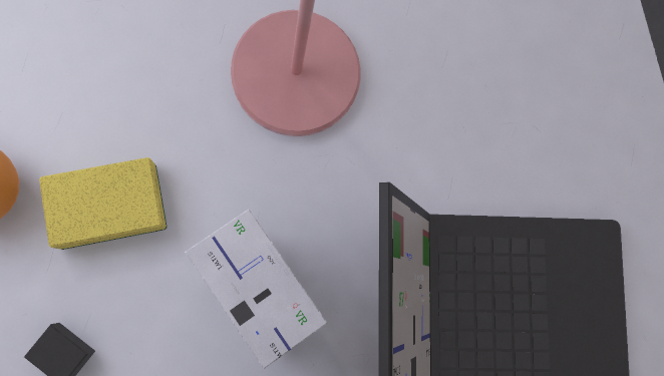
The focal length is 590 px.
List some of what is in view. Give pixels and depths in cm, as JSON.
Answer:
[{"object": "laptop", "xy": [500, 326], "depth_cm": 59.5}, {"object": "sponge", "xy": [102, 204], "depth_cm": 54.8}, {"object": "box", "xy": [256, 288], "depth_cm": 41.9}]

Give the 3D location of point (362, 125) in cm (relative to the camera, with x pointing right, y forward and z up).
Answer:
(3.2, 62.6, 6.6)

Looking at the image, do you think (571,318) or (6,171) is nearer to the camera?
(6,171)

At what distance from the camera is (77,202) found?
21.49 inches

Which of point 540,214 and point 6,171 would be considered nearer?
point 6,171

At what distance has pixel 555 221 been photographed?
0.621m

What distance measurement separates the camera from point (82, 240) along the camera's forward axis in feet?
1.776

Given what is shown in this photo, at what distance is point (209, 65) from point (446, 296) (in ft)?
1.124

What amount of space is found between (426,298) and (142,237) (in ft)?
0.941

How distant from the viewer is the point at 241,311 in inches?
16.33

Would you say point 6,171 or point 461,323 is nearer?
point 6,171

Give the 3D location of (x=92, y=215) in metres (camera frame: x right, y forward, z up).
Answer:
(-0.227, 0.546, -0.026)

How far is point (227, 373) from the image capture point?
0.568 metres

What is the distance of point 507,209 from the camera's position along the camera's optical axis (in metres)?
0.630

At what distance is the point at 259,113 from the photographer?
601 millimetres

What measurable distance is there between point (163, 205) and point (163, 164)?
42 millimetres

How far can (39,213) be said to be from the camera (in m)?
0.571

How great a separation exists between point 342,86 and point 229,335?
0.279 m
